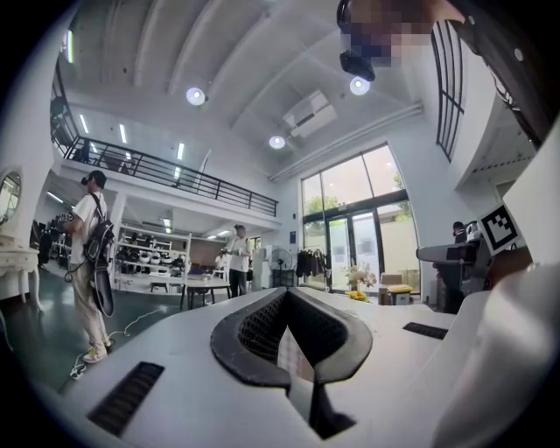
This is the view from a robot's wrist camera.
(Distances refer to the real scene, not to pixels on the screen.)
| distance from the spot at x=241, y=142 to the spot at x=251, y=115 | 118.2 centimetres |
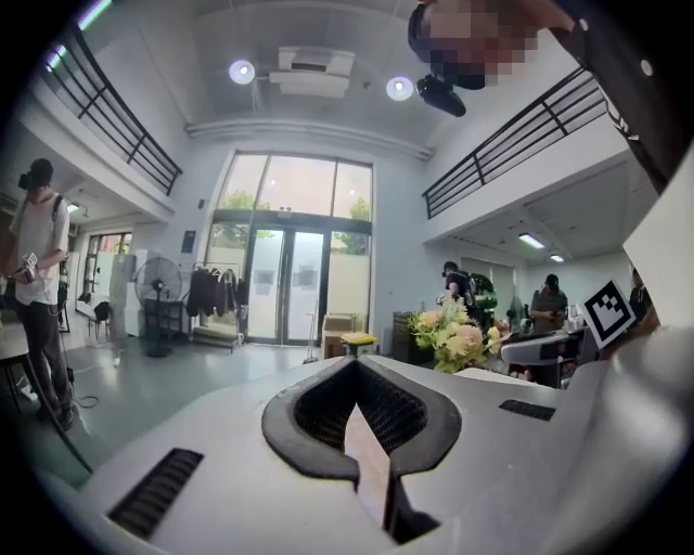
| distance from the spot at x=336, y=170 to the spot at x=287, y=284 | 287.0 centimetres |
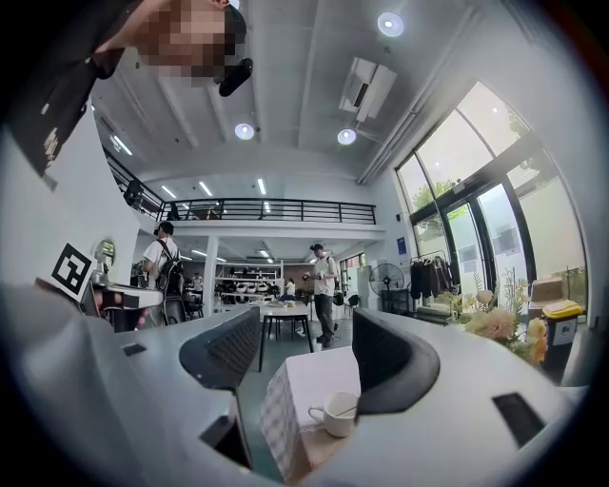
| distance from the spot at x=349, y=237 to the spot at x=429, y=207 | 228.1 centimetres |
